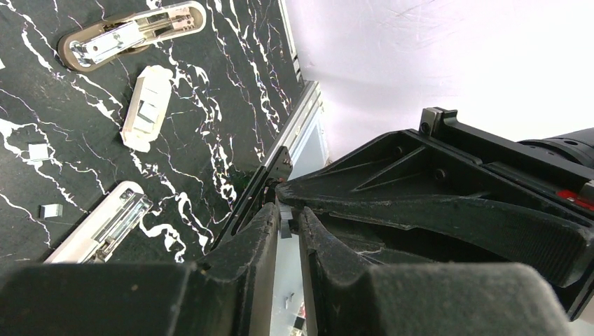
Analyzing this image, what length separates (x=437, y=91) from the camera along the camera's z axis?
0.579m

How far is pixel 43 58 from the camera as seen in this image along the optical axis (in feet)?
0.695

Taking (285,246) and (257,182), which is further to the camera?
(285,246)

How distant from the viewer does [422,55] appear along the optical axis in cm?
53.5

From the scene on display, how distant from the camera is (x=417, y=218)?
0.131 metres

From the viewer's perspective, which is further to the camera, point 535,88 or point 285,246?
point 285,246

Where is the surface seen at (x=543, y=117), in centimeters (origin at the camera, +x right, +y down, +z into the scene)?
(45.8, -9.7, 54.3)

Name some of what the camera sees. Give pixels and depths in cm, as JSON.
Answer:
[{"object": "staples", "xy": [285, 227], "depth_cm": 15.2}, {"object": "white wall", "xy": [420, 56], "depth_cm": 53.8}]

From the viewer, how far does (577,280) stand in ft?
0.355

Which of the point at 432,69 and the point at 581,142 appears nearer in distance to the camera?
the point at 581,142

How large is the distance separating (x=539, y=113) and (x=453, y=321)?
2.226 feet

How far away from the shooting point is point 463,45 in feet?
1.633

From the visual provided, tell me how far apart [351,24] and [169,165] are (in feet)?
1.331

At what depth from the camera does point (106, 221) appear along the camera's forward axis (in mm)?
257

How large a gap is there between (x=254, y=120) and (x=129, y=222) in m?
0.257

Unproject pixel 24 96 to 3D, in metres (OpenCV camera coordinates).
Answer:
(-0.184, -0.051, 0.205)

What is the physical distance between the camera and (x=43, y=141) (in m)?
0.220

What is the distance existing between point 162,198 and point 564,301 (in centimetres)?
32.9
